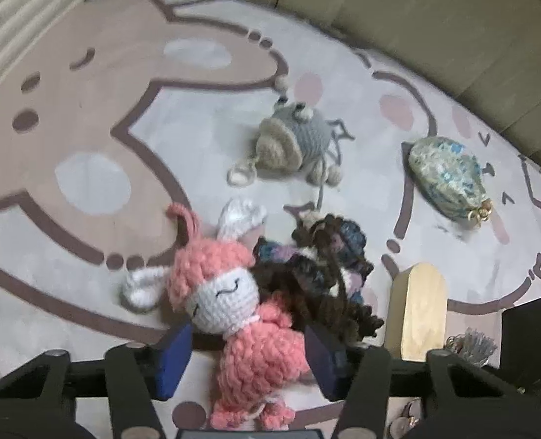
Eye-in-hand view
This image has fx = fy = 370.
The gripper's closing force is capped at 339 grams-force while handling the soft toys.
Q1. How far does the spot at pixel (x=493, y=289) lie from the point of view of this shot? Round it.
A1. approx. 13 inches

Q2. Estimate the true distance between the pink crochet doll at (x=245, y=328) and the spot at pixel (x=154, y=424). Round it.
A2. approx. 6 inches

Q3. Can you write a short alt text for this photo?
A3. Several crocheted toys lie on a patterned cloth in front of a dark robotic gripper.

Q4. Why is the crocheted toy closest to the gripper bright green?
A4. It isn't green; the crocheted toy closest to the gripper is pink with a pale face.

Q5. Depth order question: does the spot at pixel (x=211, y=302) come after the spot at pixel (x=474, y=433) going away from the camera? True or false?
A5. true

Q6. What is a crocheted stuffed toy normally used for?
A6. It is normally used for play, cuddling or decoration.

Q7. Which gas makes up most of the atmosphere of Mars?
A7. Carbon dioxide

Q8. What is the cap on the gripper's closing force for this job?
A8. The closing force is capped at 339 grams-force.

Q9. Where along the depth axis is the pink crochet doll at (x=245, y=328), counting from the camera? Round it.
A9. approx. 8 inches

